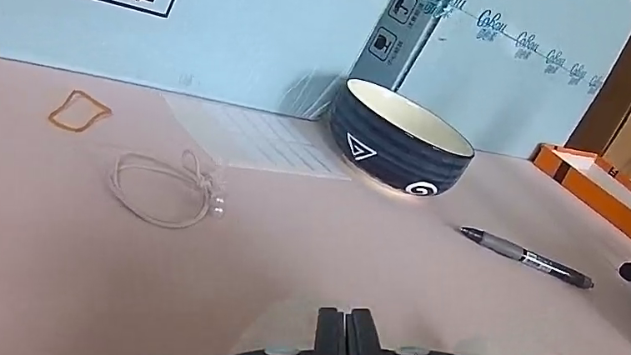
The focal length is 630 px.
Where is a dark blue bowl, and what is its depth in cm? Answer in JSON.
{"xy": [392, 138], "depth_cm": 43.5}
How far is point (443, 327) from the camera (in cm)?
32.9
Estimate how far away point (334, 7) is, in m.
0.472
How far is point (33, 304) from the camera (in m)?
0.197
